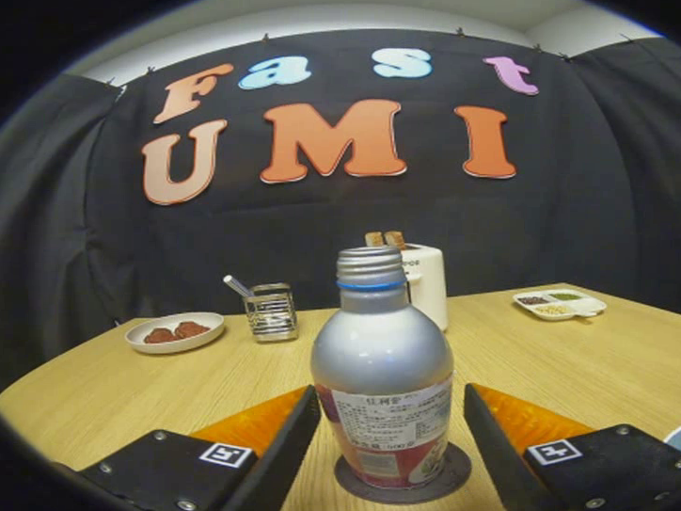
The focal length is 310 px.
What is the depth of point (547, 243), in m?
0.658
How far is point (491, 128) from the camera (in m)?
0.597
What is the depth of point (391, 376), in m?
0.105
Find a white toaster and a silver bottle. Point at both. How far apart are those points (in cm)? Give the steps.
White toaster: pixel (428, 283), depth ≈ 39.1 cm
Silver bottle: pixel (383, 375), depth ≈ 10.5 cm
Gap in the image plane ≈ 7.1 cm
Depth gap = 39.1 − 10.5 = 28.6 cm
Distance = √(gap in the image plane² + depth gap²) = √(7.1² + 28.6²) = 29.5 cm
